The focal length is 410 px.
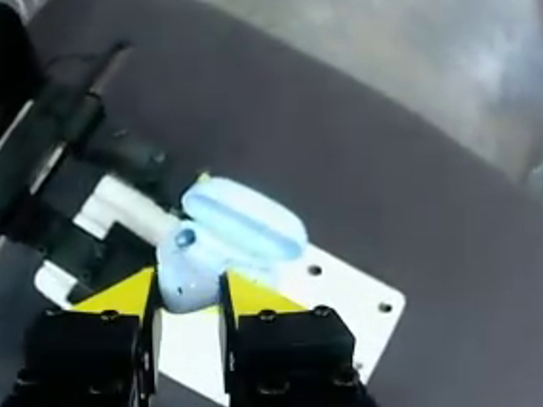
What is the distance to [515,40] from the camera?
1521mm

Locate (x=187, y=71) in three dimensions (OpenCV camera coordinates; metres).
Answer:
(-0.080, -0.128, 0.371)

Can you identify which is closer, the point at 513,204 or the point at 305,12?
the point at 513,204

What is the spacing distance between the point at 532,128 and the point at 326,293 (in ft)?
5.03

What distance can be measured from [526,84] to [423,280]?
156.0 cm

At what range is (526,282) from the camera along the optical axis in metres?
0.42

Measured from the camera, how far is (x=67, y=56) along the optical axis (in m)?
0.34

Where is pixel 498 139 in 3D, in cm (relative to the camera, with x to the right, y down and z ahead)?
(87.2, -19.9, 135.3)

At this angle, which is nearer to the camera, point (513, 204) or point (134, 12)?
point (134, 12)

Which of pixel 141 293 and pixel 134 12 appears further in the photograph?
pixel 134 12

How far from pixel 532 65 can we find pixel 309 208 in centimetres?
174.9

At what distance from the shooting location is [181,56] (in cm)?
37.3

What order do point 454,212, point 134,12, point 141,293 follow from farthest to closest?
point 454,212
point 134,12
point 141,293

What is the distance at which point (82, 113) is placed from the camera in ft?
0.48

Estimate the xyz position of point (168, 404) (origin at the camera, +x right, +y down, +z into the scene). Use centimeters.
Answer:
(-7.9, 17.5, 30.7)

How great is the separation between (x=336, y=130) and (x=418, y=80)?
110.2 cm

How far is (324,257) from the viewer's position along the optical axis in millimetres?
359

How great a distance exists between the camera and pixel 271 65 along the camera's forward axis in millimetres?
395

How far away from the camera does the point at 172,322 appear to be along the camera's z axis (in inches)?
12.56

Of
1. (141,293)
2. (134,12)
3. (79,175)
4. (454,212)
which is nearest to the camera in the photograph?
(141,293)

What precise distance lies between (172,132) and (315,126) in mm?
139

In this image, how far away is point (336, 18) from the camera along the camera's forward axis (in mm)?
1322

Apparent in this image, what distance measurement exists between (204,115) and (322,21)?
3.666ft
